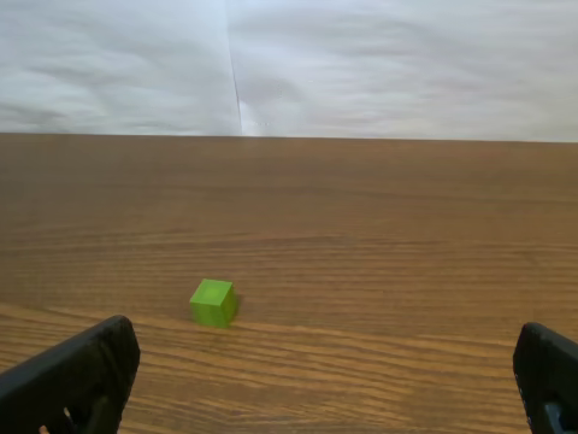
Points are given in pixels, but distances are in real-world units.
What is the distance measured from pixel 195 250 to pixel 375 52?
0.370m

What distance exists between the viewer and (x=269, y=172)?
55.0 centimetres

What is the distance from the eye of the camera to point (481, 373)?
10.43 inches

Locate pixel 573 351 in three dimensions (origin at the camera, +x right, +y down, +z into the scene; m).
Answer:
(0.059, 0.028, 0.076)

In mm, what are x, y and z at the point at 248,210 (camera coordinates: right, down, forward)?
(-46, -8, 473)

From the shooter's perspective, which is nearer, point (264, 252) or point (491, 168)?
point (264, 252)

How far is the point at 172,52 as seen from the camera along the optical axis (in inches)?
24.23

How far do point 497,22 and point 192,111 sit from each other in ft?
1.547

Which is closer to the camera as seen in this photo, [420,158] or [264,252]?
[264,252]

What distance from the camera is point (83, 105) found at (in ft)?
2.308

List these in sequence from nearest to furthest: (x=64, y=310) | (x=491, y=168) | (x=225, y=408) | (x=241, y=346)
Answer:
1. (x=225, y=408)
2. (x=241, y=346)
3. (x=64, y=310)
4. (x=491, y=168)

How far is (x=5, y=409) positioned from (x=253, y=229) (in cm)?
37.4

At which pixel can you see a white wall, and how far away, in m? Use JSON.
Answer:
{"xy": [423, 60], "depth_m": 0.544}

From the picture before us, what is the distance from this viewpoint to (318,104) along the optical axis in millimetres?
611

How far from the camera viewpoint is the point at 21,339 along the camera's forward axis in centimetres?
33.6

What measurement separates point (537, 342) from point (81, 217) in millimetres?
506

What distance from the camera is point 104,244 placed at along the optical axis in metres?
0.440

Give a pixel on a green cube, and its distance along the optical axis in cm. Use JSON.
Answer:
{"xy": [213, 300], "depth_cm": 32.0}

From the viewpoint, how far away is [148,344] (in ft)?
1.045
